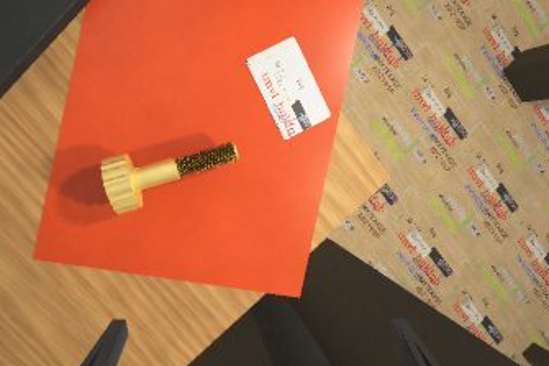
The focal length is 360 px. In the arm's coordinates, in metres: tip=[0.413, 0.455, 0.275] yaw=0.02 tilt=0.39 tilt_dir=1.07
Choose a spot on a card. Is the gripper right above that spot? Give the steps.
Card: pixel (289, 87)
Spot straight below the gripper: (209, 206)
Gap right in the image ≈ 0.079 m
Gap up in the image ≈ 0.112 m
Image right, in the arm's axes = (cos(yaw), sin(yaw)) = (cos(0.02), sin(0.02)) = (1.000, 0.020)
Image up, in the arm's axes = (-sin(yaw), cos(yaw)) = (-0.020, 1.000)
Move = gap right × image right + gap up × image up = 0.079 × (1.000, 0.020) + 0.112 × (-0.020, 1.000) = (0.077, 0.114) m
Goal = tip + move = (0.413, 0.455) + (0.077, 0.114) = (0.490, 0.569) m
Distance to move = √(0.077² + 0.114²) = 0.138 m
Lined up (within 0.02 m)? 0.138 ≥ 0.02, so no
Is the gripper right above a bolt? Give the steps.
Bolt: pixel (154, 174)
Spot straight below the gripper: (209, 206)
Gap right in the image ≈ -0.047 m
Gap up in the image ≈ 0.035 m
Image right, in the arm's axes = (cos(yaw), sin(yaw)) = (cos(0.02), sin(0.02)) = (1.000, 0.020)
Image up, in the arm's axes = (-sin(yaw), cos(yaw)) = (-0.020, 1.000)
Move = gap right × image right + gap up × image up = -0.047 × (1.000, 0.020) + 0.035 × (-0.020, 1.000) = (-0.048, 0.034) m
Goal = tip + move = (0.413, 0.455) + (-0.048, 0.034) = (0.365, 0.489) m
Distance to move = √((-0.048)² + 0.034²) = 0.059 m
Lined up (within 0.02 m)? 0.059 ≥ 0.02, so no
